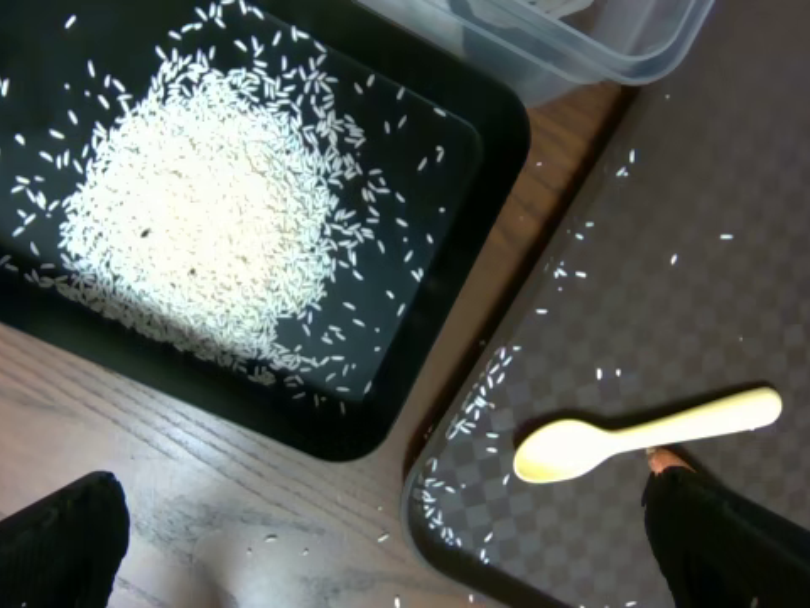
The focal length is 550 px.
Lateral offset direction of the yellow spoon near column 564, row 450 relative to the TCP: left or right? right
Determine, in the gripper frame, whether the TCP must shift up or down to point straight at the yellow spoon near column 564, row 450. down
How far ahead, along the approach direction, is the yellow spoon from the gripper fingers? 6.4 inches
